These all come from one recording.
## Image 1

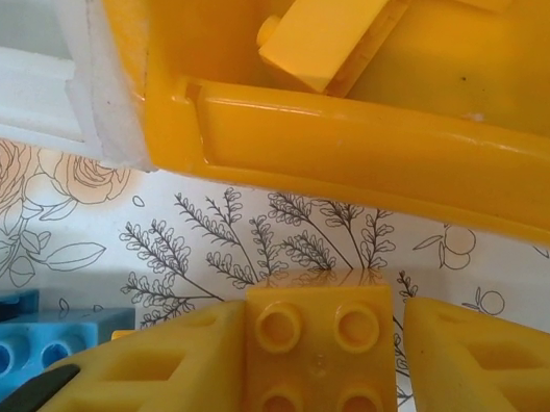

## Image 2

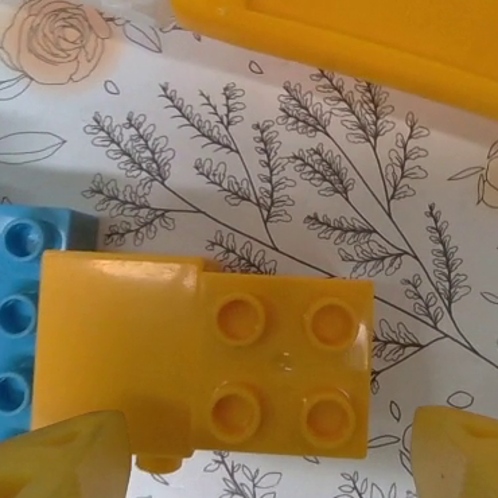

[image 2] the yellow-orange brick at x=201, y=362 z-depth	4 in
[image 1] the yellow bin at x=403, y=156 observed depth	3 in
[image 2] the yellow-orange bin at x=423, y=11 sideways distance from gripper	1 in right
